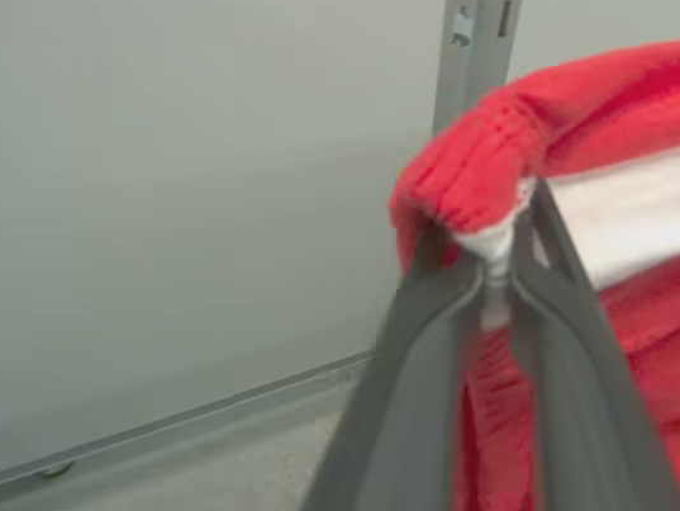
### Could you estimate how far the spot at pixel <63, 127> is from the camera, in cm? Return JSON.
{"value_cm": 42.4}

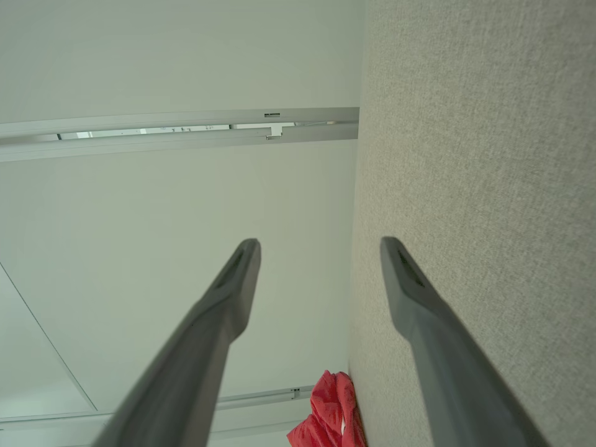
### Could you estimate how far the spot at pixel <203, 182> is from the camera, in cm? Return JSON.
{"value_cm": 76.9}

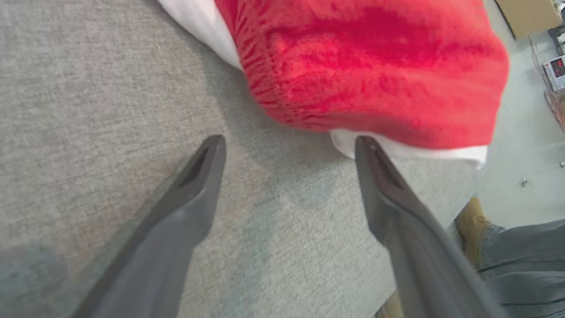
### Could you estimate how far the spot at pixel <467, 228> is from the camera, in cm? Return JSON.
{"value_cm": 90.4}

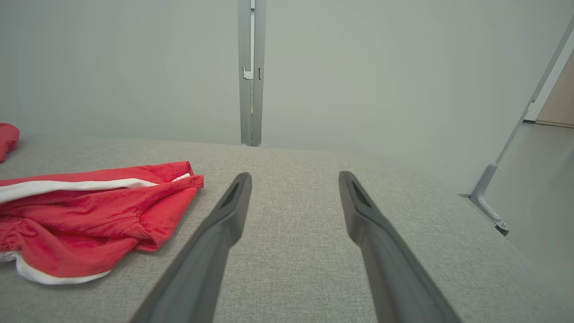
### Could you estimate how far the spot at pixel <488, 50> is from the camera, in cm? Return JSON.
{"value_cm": 68.2}

